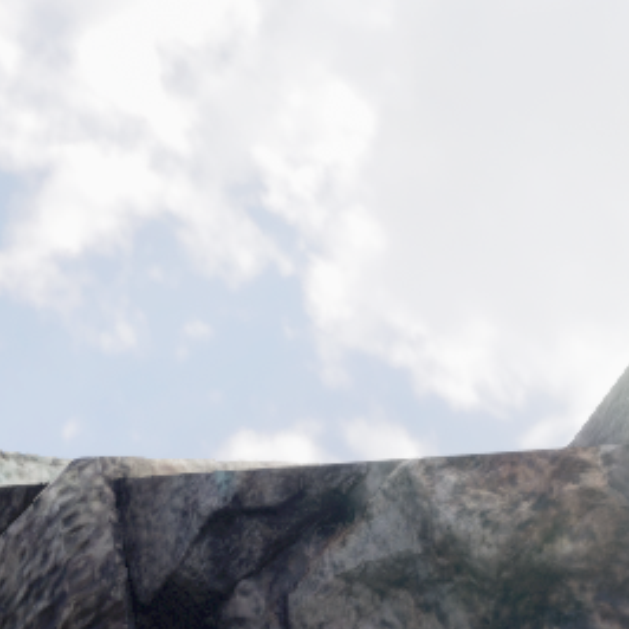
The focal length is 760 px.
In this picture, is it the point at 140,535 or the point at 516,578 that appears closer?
the point at 516,578

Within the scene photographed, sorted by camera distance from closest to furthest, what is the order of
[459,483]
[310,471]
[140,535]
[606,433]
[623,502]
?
[623,502] → [459,483] → [606,433] → [310,471] → [140,535]

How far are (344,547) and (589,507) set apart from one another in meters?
0.41

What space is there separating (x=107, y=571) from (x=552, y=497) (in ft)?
2.96

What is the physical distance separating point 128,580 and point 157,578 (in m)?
0.08

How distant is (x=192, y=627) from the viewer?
1433 mm

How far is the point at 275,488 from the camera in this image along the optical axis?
4.53ft

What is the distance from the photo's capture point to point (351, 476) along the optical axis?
1.27m

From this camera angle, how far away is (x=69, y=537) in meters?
1.65

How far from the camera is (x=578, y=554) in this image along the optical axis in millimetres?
974

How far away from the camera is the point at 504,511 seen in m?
1.06

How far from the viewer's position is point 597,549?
3.14 ft

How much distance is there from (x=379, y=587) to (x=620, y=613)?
0.37 m

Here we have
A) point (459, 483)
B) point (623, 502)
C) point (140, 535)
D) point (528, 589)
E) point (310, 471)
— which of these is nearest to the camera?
point (623, 502)

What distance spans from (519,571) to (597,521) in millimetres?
129

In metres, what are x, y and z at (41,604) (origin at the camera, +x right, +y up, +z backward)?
(-0.47, -0.51, -1.65)

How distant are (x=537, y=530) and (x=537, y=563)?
0.13 ft

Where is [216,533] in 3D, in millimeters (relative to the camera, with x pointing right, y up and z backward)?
(-144, -364, -1453)

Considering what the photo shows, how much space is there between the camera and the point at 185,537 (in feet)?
4.94

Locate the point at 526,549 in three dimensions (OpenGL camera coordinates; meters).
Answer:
(0.29, -0.31, -1.03)

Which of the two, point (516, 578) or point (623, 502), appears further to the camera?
point (516, 578)

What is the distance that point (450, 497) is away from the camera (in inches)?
44.4

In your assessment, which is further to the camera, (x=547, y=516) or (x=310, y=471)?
(x=310, y=471)
